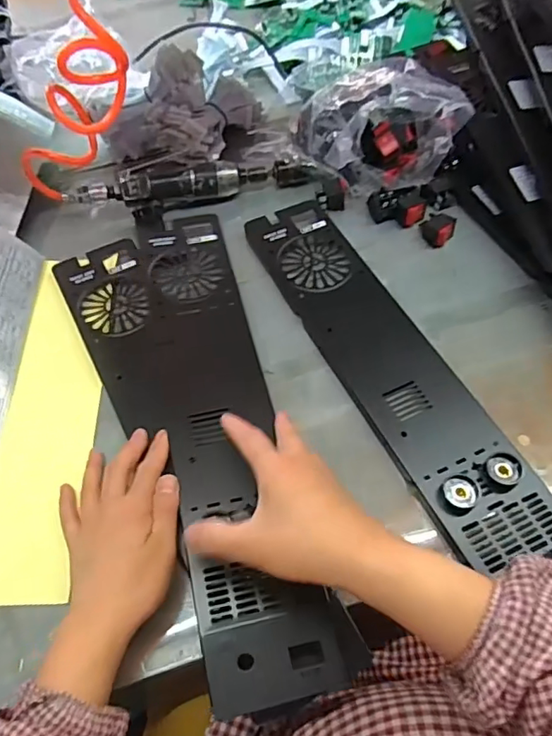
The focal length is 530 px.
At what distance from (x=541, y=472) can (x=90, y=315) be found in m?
0.46

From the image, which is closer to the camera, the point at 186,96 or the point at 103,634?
the point at 103,634

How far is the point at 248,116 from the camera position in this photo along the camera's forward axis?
73.2cm

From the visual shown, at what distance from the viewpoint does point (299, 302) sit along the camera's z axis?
57.1 cm

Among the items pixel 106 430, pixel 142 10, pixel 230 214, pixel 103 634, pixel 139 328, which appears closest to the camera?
pixel 103 634

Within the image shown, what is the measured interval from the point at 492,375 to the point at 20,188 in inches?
22.37

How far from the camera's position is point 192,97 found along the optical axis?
694 mm

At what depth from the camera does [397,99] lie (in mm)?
556

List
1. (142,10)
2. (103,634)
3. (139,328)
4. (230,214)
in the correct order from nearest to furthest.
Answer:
(103,634) < (139,328) < (230,214) < (142,10)

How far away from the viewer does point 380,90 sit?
0.55m

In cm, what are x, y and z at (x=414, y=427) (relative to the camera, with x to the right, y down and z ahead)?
(12.4, 5.5, 47.8)

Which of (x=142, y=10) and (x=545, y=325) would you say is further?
(x=142, y=10)

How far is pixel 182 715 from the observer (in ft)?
1.41

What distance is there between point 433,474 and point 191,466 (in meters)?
0.21

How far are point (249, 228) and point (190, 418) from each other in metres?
0.26

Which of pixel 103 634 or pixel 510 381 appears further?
pixel 510 381

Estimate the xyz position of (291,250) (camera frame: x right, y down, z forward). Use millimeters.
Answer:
(17, -131, 611)

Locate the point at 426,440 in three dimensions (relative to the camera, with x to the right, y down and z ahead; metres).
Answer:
(0.134, 0.066, 0.472)

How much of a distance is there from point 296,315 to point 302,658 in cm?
32.8

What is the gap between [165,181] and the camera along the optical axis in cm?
63.6

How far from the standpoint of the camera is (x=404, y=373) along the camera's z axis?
0.52 meters

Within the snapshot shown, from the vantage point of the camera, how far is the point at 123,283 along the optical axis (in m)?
0.58

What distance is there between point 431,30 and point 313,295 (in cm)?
53.8
